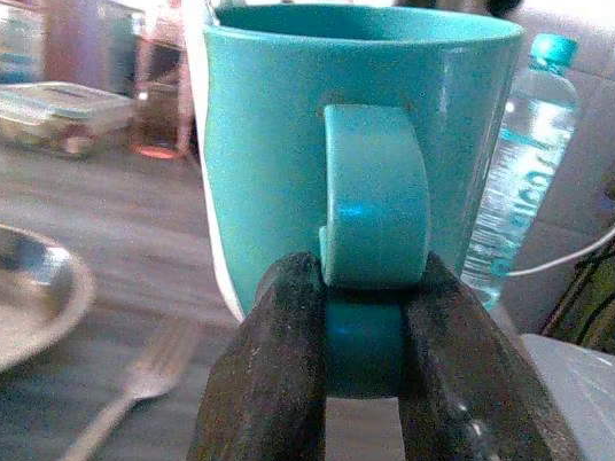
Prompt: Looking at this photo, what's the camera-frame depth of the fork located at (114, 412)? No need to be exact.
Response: It's 21 centimetres away.

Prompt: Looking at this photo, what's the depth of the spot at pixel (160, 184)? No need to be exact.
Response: It's 50 centimetres away.

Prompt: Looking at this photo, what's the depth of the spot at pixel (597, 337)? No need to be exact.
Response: It's 63 centimetres away.

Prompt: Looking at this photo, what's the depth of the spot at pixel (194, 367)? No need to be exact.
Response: It's 24 centimetres away.

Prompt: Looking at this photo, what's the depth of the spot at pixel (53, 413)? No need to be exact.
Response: It's 20 centimetres away.

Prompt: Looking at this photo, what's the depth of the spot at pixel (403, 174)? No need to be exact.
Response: It's 7 centimetres away.

